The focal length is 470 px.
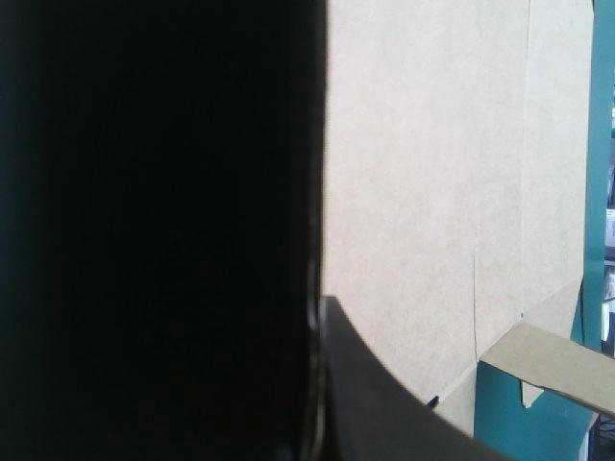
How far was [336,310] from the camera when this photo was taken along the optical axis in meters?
0.107

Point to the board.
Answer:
[432, 192]

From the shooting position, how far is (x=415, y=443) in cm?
6.1

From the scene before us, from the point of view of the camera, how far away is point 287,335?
9.7 centimetres

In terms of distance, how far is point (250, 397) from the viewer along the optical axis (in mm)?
75

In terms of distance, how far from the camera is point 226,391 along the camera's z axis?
0.250 feet

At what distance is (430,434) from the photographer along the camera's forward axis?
0.063 metres

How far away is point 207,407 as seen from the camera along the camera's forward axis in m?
0.071
